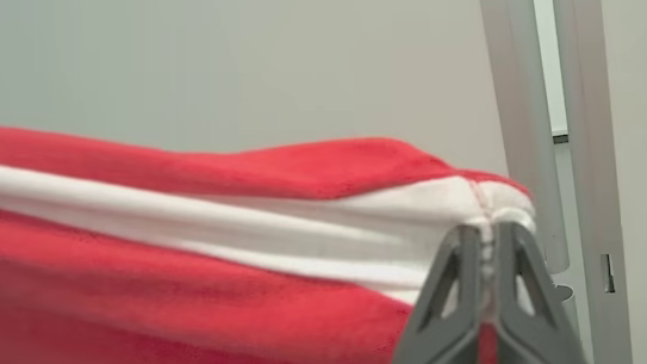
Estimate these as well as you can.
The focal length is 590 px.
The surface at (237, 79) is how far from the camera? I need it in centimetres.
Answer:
50.5
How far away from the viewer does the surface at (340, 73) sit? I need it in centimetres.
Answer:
46.9
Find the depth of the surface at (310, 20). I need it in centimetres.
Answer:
46.5
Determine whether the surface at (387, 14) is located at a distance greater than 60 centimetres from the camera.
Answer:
No.
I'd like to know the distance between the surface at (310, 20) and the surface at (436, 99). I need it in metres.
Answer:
0.113
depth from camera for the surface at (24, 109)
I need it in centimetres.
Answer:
59.6
